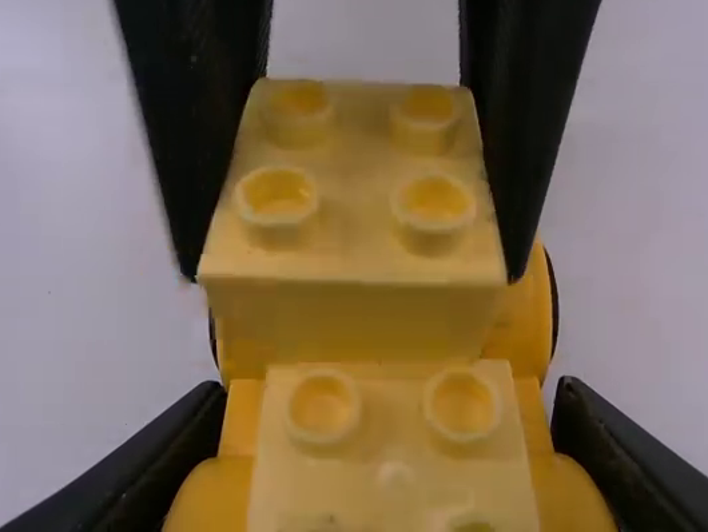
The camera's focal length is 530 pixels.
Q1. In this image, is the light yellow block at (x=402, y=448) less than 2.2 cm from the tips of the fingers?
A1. no

